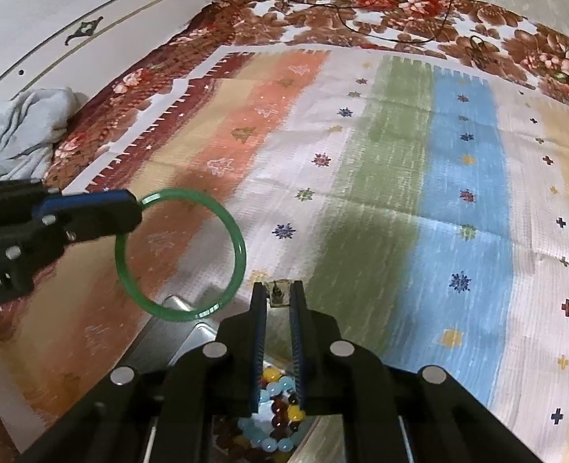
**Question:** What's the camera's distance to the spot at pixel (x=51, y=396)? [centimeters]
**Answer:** It's roughly 22.3 centimeters from the lens.

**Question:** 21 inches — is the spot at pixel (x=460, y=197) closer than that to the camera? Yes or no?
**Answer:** yes

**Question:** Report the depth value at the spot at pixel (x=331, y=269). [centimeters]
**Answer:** It's 28.8 centimeters away.

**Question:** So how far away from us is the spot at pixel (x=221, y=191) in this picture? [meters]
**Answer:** Looks like 0.371 meters.

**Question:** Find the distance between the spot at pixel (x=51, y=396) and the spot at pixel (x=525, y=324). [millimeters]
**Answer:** Approximately 511 millimeters.

